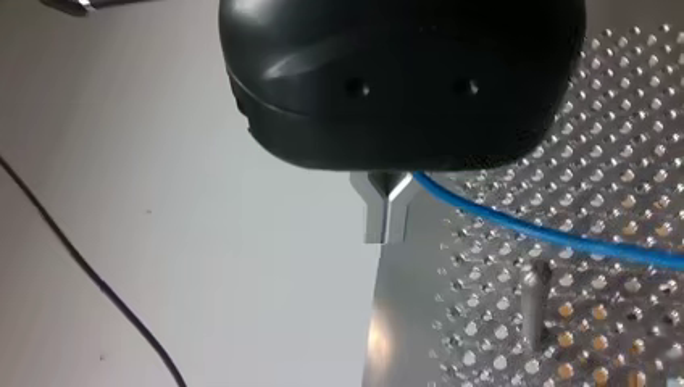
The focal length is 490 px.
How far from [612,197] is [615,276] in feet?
0.189

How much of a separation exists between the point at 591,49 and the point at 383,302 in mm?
264

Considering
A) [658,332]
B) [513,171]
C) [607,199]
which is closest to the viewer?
[658,332]

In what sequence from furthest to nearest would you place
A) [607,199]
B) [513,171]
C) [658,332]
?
[513,171] → [607,199] → [658,332]

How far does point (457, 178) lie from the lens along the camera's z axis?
38.9 cm

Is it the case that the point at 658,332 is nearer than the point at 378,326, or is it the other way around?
the point at 658,332

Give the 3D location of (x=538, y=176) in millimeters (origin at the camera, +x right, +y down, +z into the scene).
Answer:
(143, -24, 369)

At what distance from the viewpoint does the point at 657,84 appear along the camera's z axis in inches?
14.57

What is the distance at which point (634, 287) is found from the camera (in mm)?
319

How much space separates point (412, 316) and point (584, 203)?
0.483ft

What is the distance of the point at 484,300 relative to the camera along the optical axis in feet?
1.132

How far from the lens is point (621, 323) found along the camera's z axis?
0.313 metres

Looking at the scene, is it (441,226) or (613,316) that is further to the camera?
(441,226)

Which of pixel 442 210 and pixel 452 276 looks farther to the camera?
pixel 442 210

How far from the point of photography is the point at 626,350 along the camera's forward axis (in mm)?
306

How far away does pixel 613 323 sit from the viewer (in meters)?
0.314

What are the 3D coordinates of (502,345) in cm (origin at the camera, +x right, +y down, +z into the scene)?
(10.4, 9.2, 33.0)

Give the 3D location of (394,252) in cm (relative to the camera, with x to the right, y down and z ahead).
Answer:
(3.6, 3.4, 38.1)

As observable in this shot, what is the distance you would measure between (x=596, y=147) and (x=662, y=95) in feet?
0.205

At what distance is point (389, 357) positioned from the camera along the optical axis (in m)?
0.351

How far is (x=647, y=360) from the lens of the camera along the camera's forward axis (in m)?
0.301

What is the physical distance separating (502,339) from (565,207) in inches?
4.17

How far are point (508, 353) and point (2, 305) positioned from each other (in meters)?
0.601
